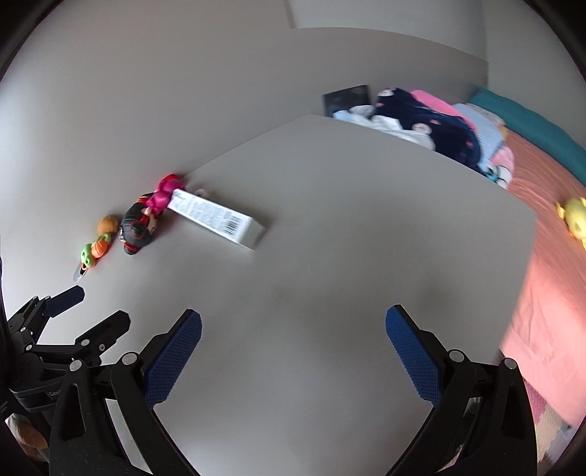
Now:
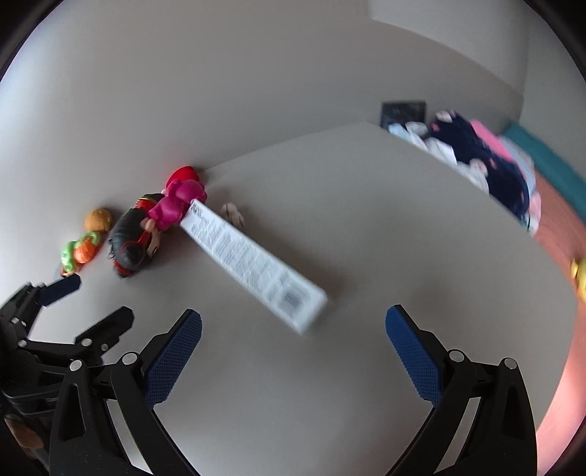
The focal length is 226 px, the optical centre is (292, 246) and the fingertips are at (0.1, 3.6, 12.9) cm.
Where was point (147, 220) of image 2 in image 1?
[145, 208]
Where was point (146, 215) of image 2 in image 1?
[144, 205]
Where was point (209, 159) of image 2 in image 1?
[187, 166]
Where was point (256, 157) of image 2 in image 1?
[224, 158]
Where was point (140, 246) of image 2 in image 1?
[142, 225]
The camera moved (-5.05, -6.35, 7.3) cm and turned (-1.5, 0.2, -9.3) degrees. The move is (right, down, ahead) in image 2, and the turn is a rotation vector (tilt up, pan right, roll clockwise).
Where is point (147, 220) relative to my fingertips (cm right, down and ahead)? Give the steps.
In image 1: (145, 208)
Lens distortion: too large to triangulate
Depth by eye ≈ 17.2 cm
Right of the camera ≈ -13.2 cm
Down from the camera ≈ -2.4 cm
Offset = (right, down, depth) − fingertips = (-13.2, -2.4, 17.2) − (0.1, 3.6, 12.9) = (-13.3, -6.0, 4.3) cm
Between the fingers? no
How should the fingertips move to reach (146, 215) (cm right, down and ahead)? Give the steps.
In image 1: (144, 205)
Lens distortion: too large to triangulate
Depth by eye ≈ 17.3 cm
Right of the camera ≈ -13.4 cm
Down from the camera ≈ -2.9 cm
Offset = (right, down, depth) − fingertips = (-13.4, -2.9, 17.3) − (0.1, 3.6, 12.9) = (-13.5, -6.5, 4.4) cm
Between the fingers? no
